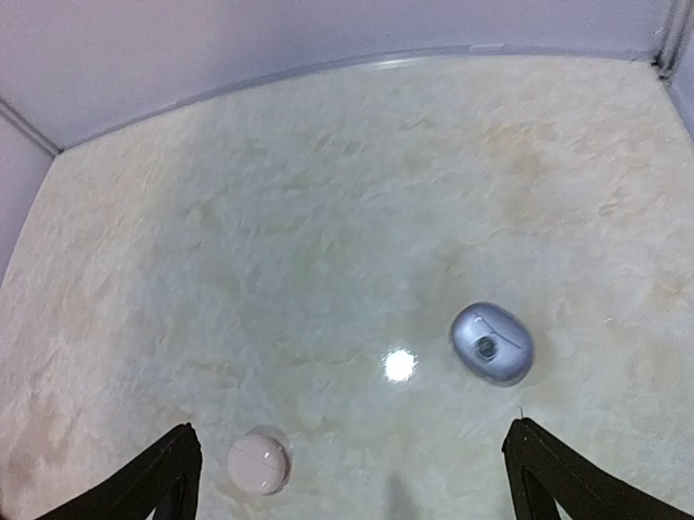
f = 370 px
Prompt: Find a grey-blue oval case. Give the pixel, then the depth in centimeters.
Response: column 491, row 343, 23.5 cm

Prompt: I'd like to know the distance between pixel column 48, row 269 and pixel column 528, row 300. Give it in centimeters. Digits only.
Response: 66.1

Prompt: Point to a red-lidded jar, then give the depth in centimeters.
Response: not in frame

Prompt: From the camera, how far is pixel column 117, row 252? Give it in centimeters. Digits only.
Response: 41.8

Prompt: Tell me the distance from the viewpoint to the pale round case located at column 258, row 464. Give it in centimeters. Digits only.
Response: 26.5

